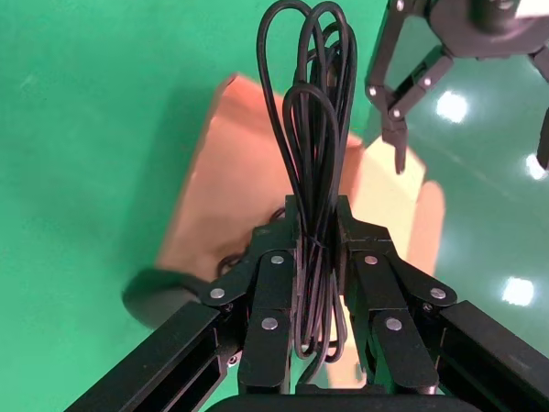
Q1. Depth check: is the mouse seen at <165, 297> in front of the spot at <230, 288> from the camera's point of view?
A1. no

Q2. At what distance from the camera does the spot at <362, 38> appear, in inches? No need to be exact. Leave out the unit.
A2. 22

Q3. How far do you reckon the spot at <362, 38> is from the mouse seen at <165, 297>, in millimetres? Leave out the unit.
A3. 425

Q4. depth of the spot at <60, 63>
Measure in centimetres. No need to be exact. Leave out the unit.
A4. 37

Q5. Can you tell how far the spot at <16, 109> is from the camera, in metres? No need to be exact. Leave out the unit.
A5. 0.35

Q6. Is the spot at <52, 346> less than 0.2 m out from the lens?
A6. no

